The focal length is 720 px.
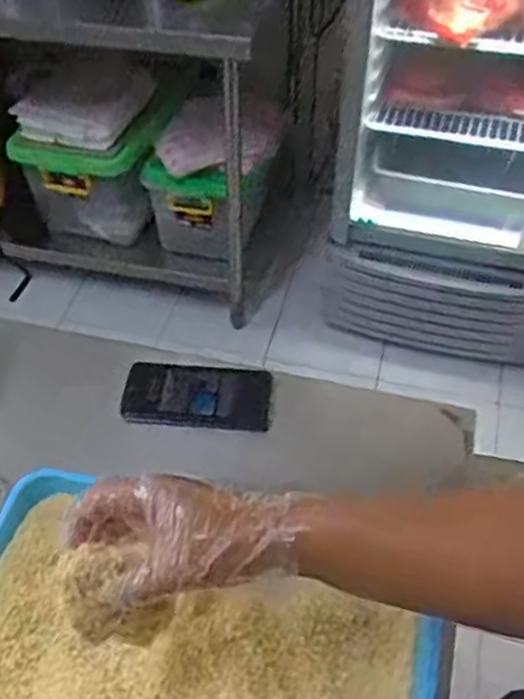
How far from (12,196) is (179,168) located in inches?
21.35

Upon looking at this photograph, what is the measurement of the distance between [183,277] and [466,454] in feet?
4.11

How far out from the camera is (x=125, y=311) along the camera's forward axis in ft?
6.79

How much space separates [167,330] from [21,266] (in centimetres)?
46.0

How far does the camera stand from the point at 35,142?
5.915 ft

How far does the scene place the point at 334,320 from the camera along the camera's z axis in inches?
74.86

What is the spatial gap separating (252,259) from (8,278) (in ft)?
2.44

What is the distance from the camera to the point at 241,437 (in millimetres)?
791

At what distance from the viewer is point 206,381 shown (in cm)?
81.0

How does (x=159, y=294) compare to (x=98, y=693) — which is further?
(x=159, y=294)

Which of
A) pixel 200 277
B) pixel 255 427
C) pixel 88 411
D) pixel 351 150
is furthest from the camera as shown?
pixel 200 277

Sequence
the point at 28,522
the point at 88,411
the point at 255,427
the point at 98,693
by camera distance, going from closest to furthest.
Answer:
1. the point at 98,693
2. the point at 28,522
3. the point at 255,427
4. the point at 88,411

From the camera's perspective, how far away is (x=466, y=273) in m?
1.72

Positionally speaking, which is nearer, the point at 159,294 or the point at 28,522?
the point at 28,522

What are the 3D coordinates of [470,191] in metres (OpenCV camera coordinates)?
(0.455, -0.345, 1.670)

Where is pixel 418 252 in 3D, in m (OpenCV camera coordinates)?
(0.357, -0.222, 1.729)

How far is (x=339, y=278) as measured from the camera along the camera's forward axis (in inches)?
72.52

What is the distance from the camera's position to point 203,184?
5.695 feet

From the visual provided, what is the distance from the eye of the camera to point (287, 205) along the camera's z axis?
1.77m

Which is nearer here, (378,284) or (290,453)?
(290,453)

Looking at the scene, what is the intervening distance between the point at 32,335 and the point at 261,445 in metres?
0.33

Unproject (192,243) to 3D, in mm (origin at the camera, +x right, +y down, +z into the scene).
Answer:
(-179, -270, 1859)

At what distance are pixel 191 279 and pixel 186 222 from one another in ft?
0.53
